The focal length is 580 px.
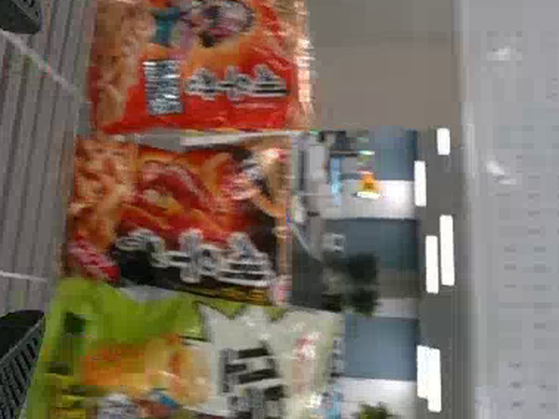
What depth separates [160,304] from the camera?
47.4 centimetres

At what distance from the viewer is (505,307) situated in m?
0.506

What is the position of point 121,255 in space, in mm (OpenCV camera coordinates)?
(-131, 38, 483)

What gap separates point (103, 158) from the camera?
19.70 inches

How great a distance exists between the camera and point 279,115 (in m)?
0.545

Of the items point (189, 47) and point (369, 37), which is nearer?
point (189, 47)

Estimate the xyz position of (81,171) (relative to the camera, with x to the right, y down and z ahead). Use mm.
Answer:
(-168, -32, 491)

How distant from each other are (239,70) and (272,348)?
0.827ft

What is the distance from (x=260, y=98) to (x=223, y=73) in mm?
42

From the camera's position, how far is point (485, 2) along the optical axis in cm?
56.4

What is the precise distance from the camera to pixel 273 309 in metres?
0.491

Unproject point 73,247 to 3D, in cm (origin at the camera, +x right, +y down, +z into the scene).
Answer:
(-16.7, 3.0, 47.0)

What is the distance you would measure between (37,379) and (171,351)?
103mm

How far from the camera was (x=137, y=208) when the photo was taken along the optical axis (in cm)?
48.7

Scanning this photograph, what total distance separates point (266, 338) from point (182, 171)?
156mm

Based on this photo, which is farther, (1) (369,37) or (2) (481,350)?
(1) (369,37)

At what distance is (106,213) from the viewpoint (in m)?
0.482

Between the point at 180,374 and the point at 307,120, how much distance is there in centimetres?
25.6

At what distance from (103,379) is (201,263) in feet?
0.377

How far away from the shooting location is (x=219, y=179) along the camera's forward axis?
489mm

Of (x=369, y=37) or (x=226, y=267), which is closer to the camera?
(x=226, y=267)
